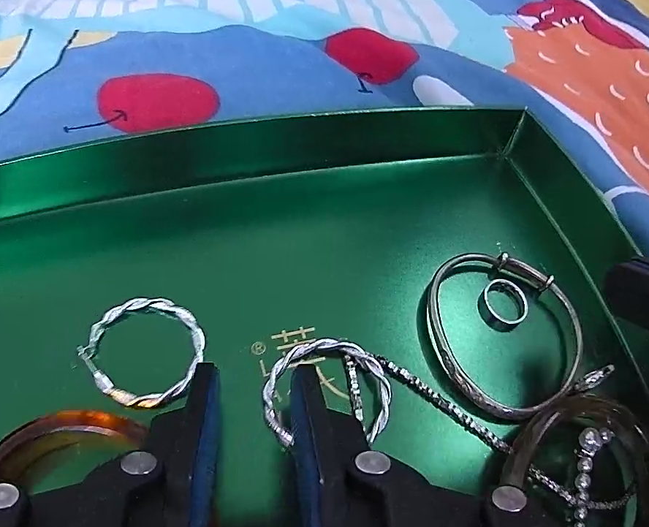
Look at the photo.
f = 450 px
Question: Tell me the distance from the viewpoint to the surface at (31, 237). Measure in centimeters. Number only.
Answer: 15.6

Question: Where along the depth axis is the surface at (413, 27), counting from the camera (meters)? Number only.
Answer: 0.311

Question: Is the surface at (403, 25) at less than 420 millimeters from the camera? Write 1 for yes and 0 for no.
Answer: 1

